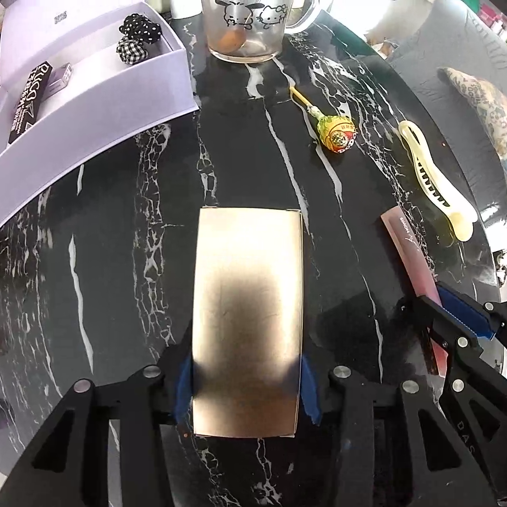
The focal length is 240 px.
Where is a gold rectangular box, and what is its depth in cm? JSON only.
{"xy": [248, 291], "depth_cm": 9.4}
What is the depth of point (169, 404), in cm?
6.4
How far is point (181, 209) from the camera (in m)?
0.14
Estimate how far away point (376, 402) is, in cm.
6.2
